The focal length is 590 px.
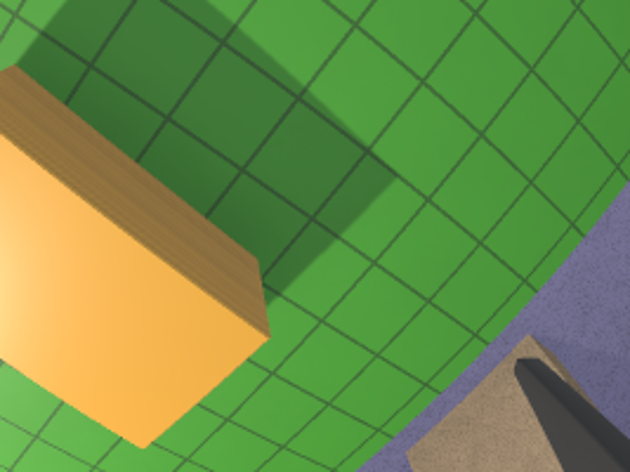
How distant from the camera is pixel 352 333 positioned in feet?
0.981

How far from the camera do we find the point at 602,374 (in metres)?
1.658

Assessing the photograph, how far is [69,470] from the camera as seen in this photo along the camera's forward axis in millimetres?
312

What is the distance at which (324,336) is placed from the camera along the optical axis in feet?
0.973

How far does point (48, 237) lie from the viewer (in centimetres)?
18.2

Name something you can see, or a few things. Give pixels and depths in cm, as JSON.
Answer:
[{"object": "box", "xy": [69, 260], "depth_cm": 18.7}]
